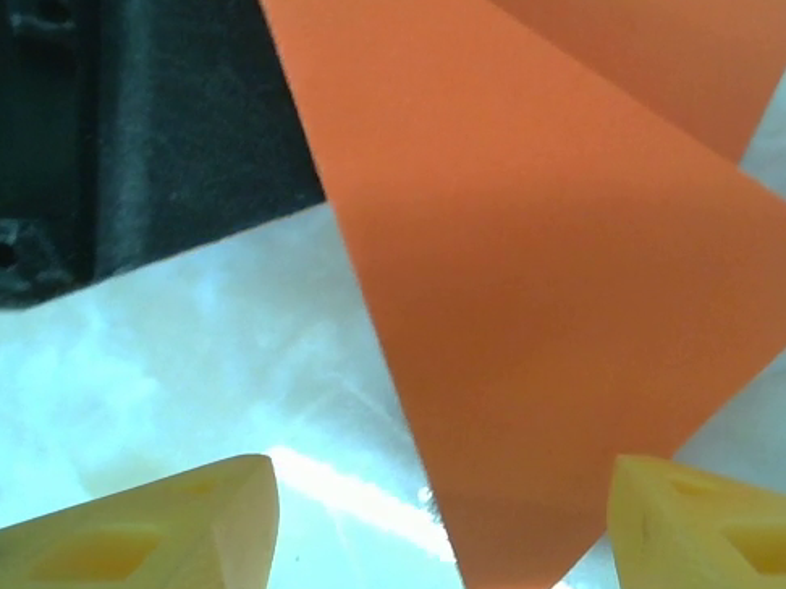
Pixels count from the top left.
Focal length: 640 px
Please say whether the thin bright orange paper sheet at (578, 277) lies to the right of the robot's hand. Answer yes or no.
yes
In its own camera frame, must the tool tip rise or drop to point straight at the thin bright orange paper sheet?
up
